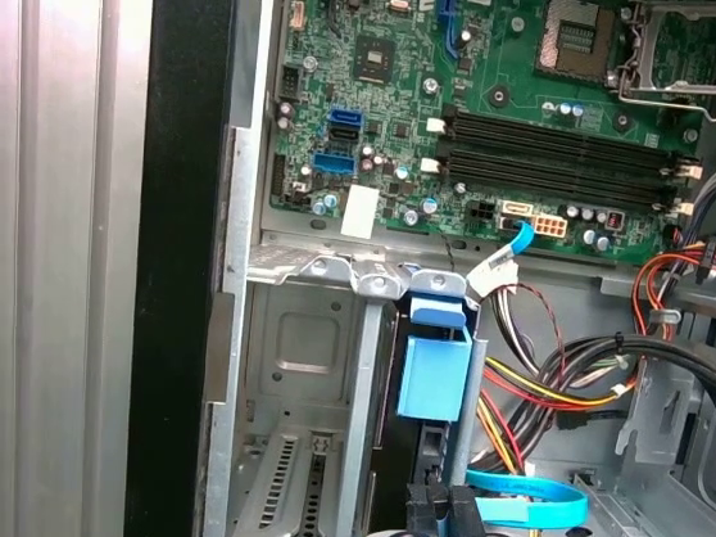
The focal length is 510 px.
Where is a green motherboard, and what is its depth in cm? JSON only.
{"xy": [400, 62], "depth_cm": 28.0}
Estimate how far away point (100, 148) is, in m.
0.287
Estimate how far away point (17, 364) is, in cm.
30.3
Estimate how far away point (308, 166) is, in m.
0.275
